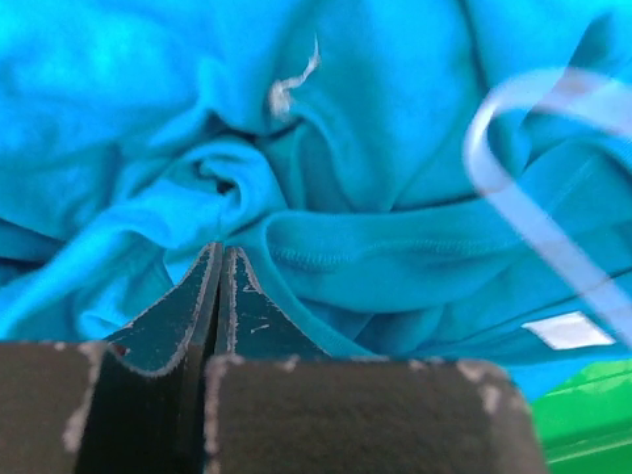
Input: Should you shift left or right to be lined up with the green tray @ 603,426?
Output: Right
Input: From the camera, how far is the green tray @ 603,426?
Output: Roughly 24.2 centimetres
